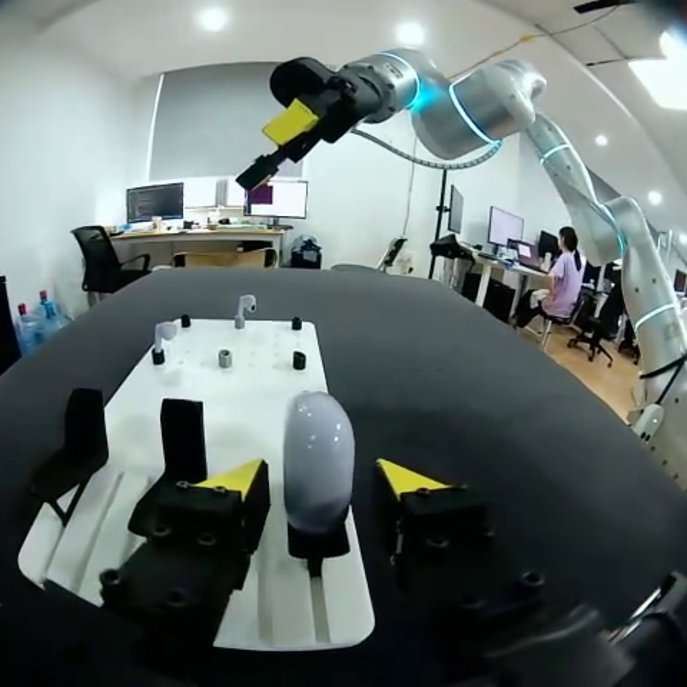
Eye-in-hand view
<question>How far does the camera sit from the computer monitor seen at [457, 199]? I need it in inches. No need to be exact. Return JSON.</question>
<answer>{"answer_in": 79}</answer>
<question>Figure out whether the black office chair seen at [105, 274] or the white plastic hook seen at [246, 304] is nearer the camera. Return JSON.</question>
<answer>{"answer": "white plastic hook"}</answer>
